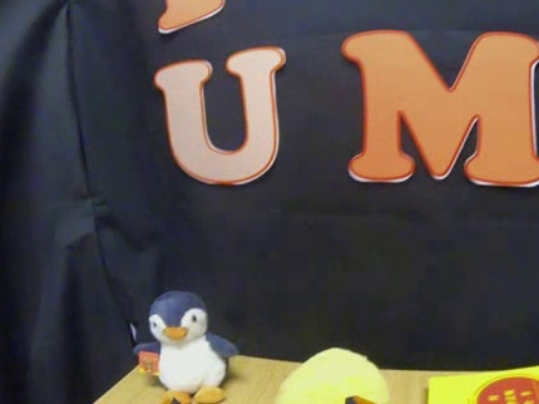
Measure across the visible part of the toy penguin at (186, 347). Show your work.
Actual size ~ 13.6 cm
Endpoints: (151, 336), (227, 360)
Size in pixels = sqrt((227 - 151)**2 + (360 - 336)**2) = 80 px
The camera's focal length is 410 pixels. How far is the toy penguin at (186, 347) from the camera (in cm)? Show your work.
Depth = focal length * actual size / size in pixels = 410 * 13.6 / 80 = 69.7 cm
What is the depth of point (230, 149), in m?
0.842
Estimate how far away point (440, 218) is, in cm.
69.8
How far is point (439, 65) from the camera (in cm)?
61.6
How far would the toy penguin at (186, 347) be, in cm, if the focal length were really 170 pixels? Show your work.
Depth = focal length * actual size / size in pixels = 170 * 13.6 / 80 = 28.9 cm
